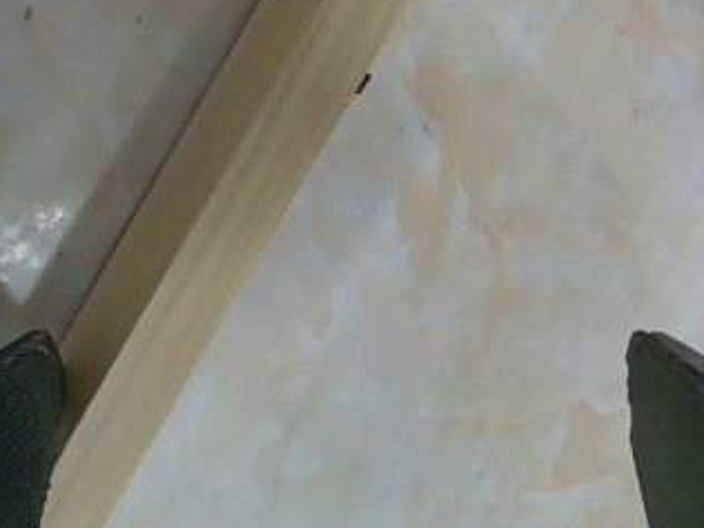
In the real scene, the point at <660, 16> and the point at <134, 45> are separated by 0.135 meters, point to point.
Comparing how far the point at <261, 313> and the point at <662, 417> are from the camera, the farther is the point at <261, 313>.
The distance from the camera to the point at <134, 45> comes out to 0.146 meters.
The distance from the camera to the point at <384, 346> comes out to 0.209 meters.
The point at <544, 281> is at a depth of 0.236 meters.
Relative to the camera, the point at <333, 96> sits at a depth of 0.167 meters.
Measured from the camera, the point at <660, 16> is 0.225 meters away.
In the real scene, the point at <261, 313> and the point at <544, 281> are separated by 0.083 meters, point to point.
